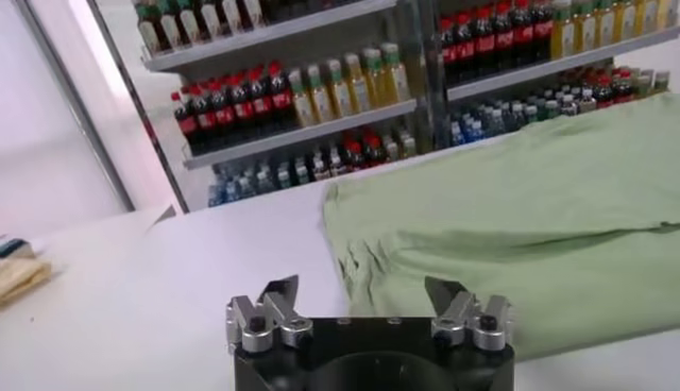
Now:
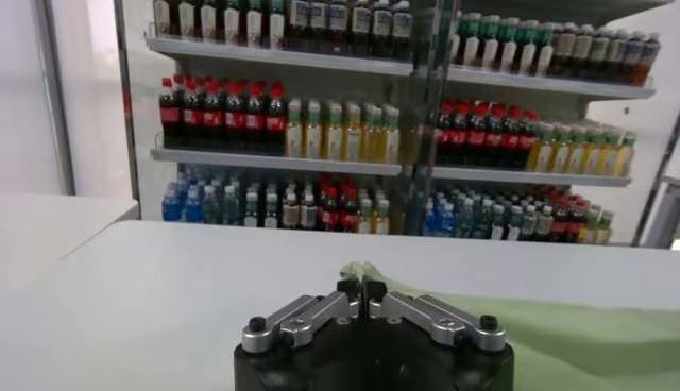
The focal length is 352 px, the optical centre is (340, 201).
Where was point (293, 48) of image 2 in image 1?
[275, 20]
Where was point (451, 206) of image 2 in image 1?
[479, 123]
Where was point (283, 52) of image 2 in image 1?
[266, 28]
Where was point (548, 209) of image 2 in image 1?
[588, 93]
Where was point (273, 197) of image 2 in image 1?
[303, 169]
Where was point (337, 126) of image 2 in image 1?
[341, 82]
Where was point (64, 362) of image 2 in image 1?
[132, 327]
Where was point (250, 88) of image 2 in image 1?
[249, 75]
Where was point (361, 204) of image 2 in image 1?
[388, 150]
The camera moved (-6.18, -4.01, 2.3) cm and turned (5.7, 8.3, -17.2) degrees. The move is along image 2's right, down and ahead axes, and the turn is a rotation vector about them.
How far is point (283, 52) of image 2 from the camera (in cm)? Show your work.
Match in image 1: (266, 28)
Lens distortion: small
Corrected for the turn = (266, 28) rotated by (-5.7, -8.3, 17.2) degrees = (266, 44)
Shift in x = 266 - 283 = -17 px
Pixels from centre = 266 - 340 = -74 px
Depth = (focal length * move right - pixels from centre * move ahead) / shift = (352 * (-6.18) - (-74) * 2.3) / (-17) = (-2175.36 - (-170.2)) / (-17) = -2005.16 / (-17) = 118.0 cm
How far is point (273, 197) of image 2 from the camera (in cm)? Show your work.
Match in image 1: (303, 169)
Lens distortion: small
Corrected for the turn = (303, 169) rotated by (-5.7, -8.3, 17.2) degrees = (258, 186)
Shift in x = 258 - 273 = -15 px
Pixels from centre = 258 - 340 = -82 px
Depth = (focal length * move right - pixels from centre * move ahead) / shift = (352 * (-6.18) - (-82) * 2.3) / (-15) = (-2175.36 - (-188.6)) / (-15) = -1986.76 / (-15) = 132.5 cm
